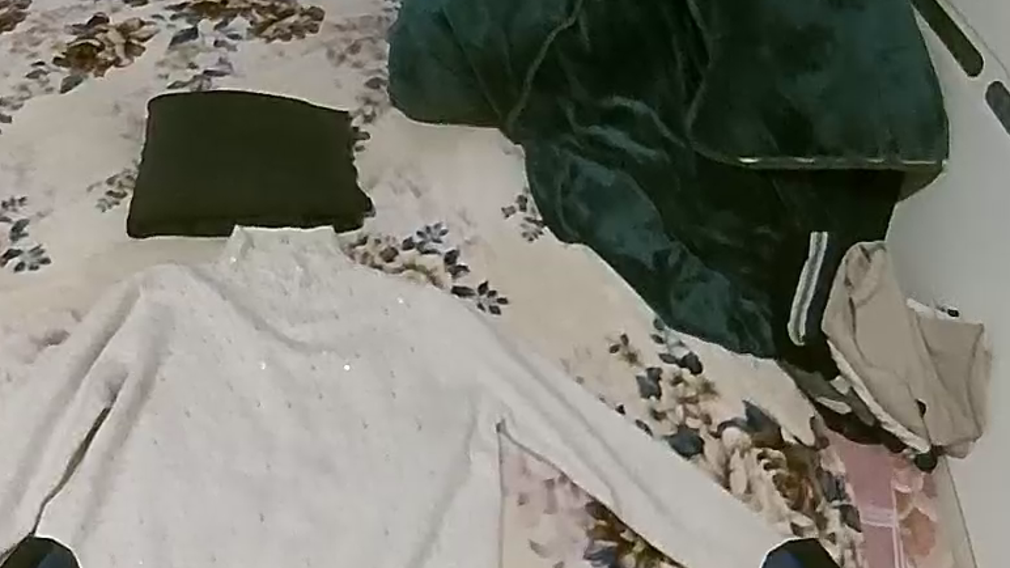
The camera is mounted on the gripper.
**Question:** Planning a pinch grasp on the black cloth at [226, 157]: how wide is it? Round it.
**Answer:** 30 centimeters

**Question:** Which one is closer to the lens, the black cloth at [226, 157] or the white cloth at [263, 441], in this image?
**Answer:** the white cloth

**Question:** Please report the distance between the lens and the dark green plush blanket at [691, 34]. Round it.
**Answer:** 111 centimeters

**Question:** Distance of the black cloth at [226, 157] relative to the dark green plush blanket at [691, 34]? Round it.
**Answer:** 70 centimeters

